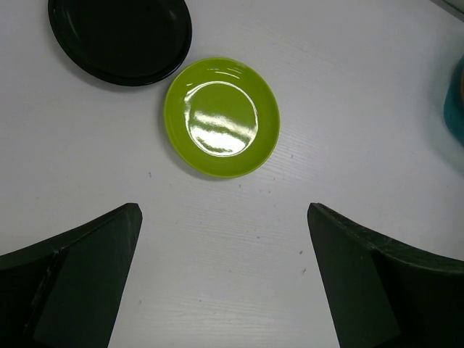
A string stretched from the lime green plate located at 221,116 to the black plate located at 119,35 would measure 5.8 in.
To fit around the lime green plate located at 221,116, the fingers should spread 5.9 in.
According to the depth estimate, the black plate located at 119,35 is 12.6 in from the camera.
